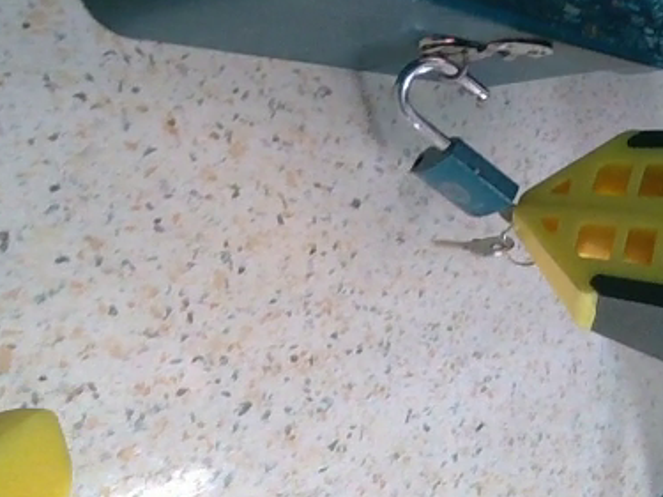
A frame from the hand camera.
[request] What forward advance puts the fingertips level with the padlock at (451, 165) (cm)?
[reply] 10.9 centimeters
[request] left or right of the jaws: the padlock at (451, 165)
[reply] right
